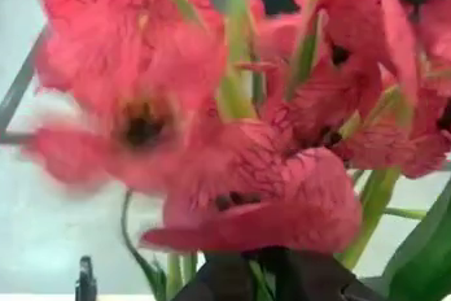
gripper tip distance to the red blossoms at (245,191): 21 mm
